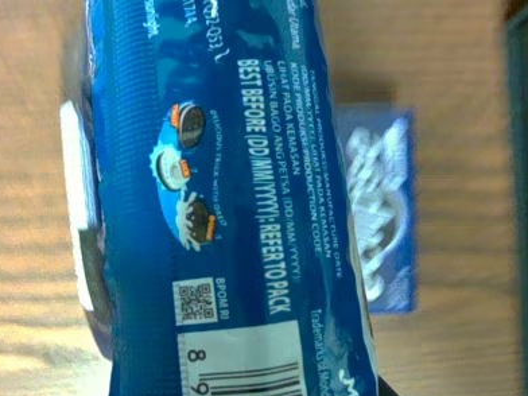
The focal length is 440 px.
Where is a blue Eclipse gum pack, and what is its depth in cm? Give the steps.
Position in the image: (373, 127)
Opposite edges: (373, 104), (384, 313)
Span in pixels = √((384 − 373)² + (313 − 104)²) = 209 px
Actual span ≈ 7.7 cm
Distance from the camera = focal length × actual span / span in pixels = 440 × 7.7 / 209 = 16.2 cm
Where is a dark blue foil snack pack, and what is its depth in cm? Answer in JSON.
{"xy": [244, 395], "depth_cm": 6.1}
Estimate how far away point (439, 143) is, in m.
0.185
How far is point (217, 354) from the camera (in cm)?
6.1
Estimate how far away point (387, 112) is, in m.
0.159
